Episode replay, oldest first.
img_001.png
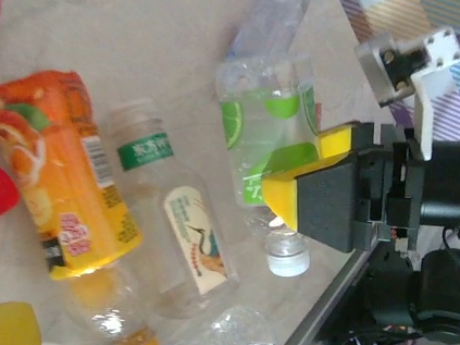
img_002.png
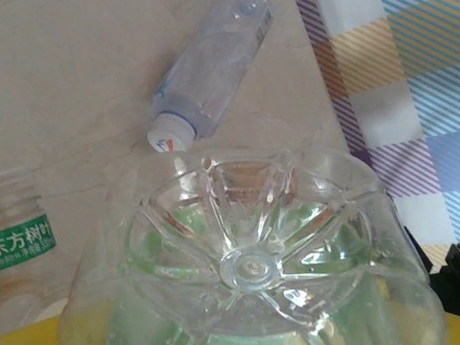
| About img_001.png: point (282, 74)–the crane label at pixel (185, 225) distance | 5 inches. |
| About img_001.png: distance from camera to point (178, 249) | 12 inches. |
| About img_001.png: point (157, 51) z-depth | 15 inches. |
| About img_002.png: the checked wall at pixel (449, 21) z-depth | 20 inches. |
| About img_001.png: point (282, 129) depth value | 11 inches. |
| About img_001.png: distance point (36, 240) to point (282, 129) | 7 inches. |
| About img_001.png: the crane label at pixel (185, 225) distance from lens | 12 inches. |
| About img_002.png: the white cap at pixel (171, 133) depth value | 12 inches. |
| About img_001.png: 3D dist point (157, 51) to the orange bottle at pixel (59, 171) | 7 inches. |
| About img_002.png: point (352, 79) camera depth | 24 inches. |
